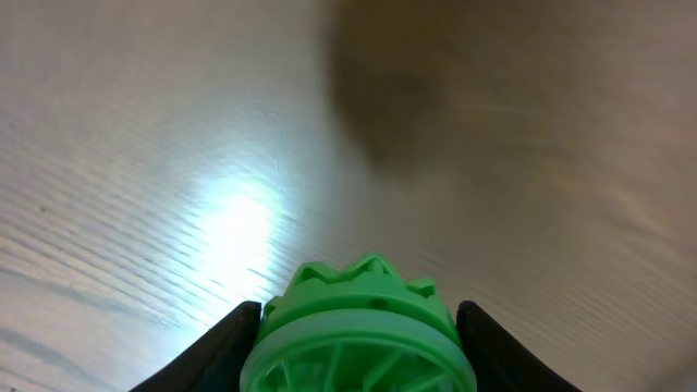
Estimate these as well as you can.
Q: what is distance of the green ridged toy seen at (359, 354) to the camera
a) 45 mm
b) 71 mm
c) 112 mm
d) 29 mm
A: b
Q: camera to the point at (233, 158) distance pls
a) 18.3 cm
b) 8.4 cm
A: a
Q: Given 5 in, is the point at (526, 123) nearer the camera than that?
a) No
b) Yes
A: a
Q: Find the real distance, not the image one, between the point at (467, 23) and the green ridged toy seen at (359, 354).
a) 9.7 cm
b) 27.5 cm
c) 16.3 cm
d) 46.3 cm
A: c
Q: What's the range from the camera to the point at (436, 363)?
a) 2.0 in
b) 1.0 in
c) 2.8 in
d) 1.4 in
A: c
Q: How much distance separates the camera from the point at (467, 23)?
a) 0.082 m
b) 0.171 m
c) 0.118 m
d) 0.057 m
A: b
